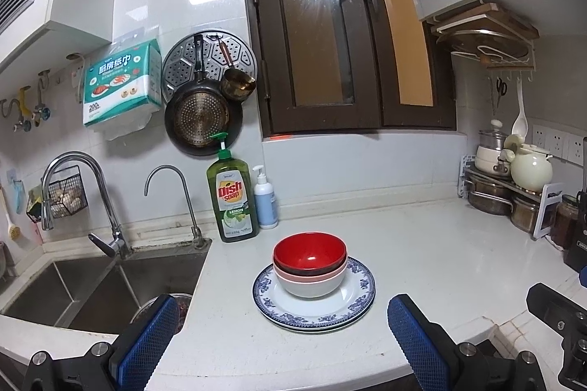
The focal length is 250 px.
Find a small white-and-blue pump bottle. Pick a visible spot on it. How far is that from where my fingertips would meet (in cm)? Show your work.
Where the fingertips would meet: pixel (283, 289), depth ≈ 13.1 cm
Small white-and-blue pump bottle: pixel (265, 201), depth ≈ 70.1 cm
Ahead = object depth − fingertip depth = 70.1 − 13.1 = 57.0 cm
Right of the fingertips ≈ -5.2 cm
Down from the fingertips ≈ -9.6 cm
Distance = √(ahead² + right² + down²) = √(57.0² + (-5.2)² + (-9.6)²) = 58.0 cm
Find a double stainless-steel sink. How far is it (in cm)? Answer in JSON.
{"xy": [93, 294], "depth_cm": 52.2}
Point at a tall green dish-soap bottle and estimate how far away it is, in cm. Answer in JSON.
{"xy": [231, 195], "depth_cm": 63.3}
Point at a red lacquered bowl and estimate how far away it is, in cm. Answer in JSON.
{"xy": [309, 255], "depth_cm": 46.9}
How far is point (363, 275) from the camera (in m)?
0.45
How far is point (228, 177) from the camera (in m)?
0.61
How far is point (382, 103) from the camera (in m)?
0.74
